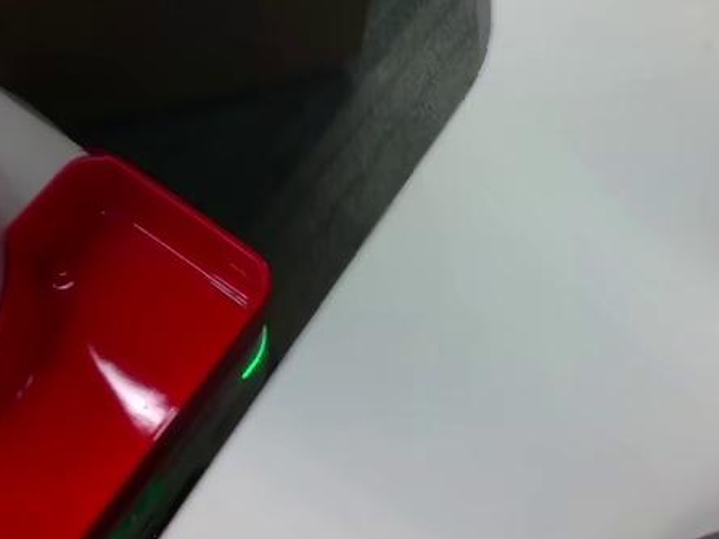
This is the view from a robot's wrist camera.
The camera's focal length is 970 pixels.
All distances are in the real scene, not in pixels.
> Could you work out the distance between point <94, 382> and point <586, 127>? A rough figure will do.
505 mm
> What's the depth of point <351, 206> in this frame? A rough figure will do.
1033 mm
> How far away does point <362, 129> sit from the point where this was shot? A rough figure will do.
1063 mm
